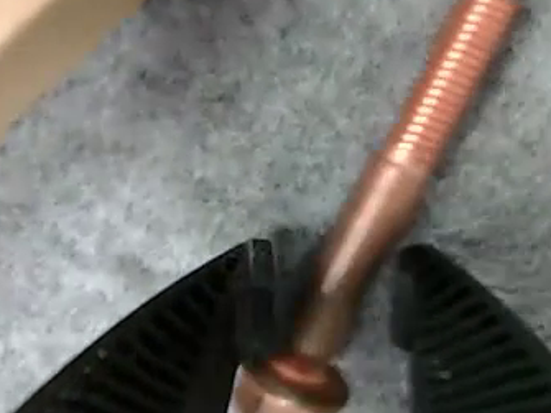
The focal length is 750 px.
Q: Find the distance between point [194, 142] and the camera.
A: 4.6 inches.
Q: depth from camera for point [138, 237]
A: 4.8 inches.
Q: Quick one: depth of point [157, 71]?
A: 4.5 inches.
Q: Along the viewing direction, how far away is point [46, 334]?
A: 5.1 inches.
Q: What is the true 3D distance from point [46, 334] to point [150, 68]?
A: 1.9 inches.
Q: Find the depth of point [101, 56].
A: 4.5 inches.
Q: How far does the camera sit from point [150, 68]?
A: 4.5 inches.
Q: In this image, is point [543, 239] over 3 inches away from the camera?
A: Yes.
